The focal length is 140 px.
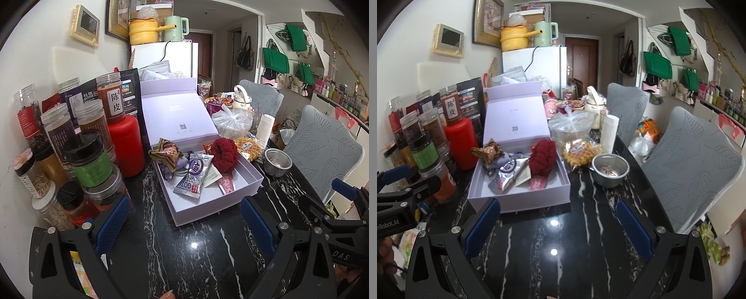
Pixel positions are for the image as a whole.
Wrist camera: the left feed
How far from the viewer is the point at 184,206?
302 millimetres

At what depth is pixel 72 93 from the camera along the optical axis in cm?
21.7

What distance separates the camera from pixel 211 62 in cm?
323.0

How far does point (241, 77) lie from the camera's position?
2115 mm

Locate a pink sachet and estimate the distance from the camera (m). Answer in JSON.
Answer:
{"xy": [227, 184], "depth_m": 0.338}

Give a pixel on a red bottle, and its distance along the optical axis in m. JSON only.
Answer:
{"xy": [126, 145], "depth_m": 0.315}

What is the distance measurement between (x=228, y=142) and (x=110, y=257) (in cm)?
39.4

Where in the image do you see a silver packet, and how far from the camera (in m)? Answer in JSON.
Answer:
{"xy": [192, 182], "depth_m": 0.321}

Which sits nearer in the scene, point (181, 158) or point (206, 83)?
point (181, 158)

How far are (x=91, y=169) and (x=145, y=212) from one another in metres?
0.161

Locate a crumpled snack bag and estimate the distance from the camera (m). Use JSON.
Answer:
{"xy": [167, 153], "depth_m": 0.326}

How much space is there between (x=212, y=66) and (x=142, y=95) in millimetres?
3608

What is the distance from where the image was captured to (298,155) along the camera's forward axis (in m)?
0.563

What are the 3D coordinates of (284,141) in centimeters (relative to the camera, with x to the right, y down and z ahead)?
(128.3, -17.8, 147.6)

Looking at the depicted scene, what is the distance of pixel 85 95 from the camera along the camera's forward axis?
11.50 inches

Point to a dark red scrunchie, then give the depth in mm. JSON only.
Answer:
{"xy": [224, 156], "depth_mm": 349}

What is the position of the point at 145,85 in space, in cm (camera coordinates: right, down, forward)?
(-13.5, -25.3, 45.0)

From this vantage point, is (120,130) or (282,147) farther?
(282,147)

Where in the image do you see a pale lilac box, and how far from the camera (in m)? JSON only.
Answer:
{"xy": [198, 213], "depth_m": 0.262}

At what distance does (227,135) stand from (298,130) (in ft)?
1.655

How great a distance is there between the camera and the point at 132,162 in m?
0.350

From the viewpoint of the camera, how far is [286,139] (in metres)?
1.485
